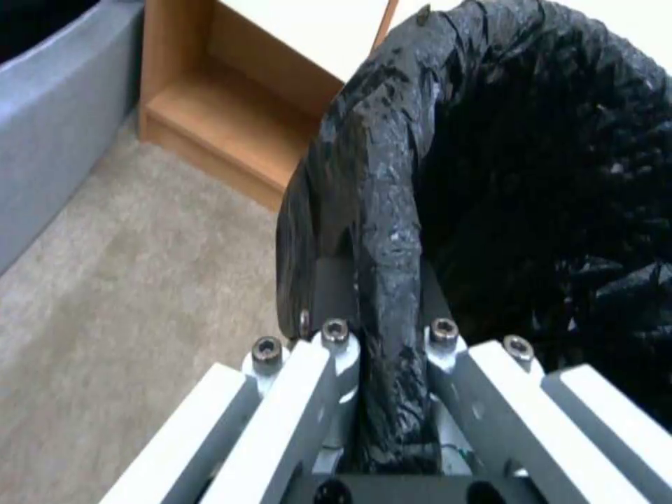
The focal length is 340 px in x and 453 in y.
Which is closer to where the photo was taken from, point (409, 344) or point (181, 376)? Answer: point (409, 344)
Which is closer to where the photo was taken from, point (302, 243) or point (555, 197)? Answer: point (302, 243)
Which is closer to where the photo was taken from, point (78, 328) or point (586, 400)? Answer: point (586, 400)
